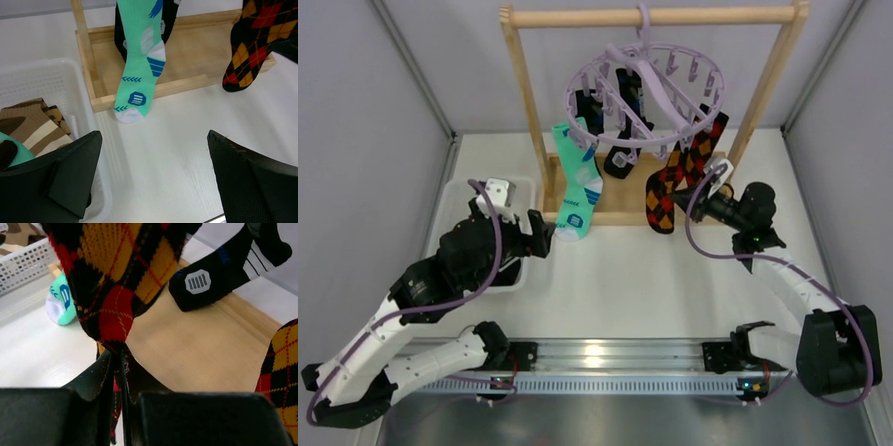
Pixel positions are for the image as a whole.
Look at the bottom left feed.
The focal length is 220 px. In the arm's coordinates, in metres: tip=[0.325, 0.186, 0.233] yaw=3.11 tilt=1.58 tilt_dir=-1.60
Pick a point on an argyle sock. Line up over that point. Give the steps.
Argyle sock: pixel (111, 254)
Where the gripper would land: (124, 429)
Offset right in the image ≈ 0.003 m
Offset up in the image ≈ -0.015 m (measured parallel to the ground, though from here the point appears above the landing spot)
Image right, in the arm's axes = (cos(yaw), sin(yaw)) = (cos(3.11), sin(3.11)) = (-1.000, 0.032)
Image up, in the arm's axes = (-sin(yaw), cos(yaw)) = (-0.032, -1.000)
Move = offset right × image right + offset up × image up = 0.003 × (-1.000, 0.032) + (-0.015) × (-0.032, -1.000) = (-0.003, 0.015) m
Target = tip + move = (0.325, 0.186) + (-0.003, 0.015) = (0.322, 0.201) m
Length of the move = √((-0.003)² + 0.015²) = 0.015 m
Lined up already (within 0.02 m)? 0.015 < 0.02, so yes
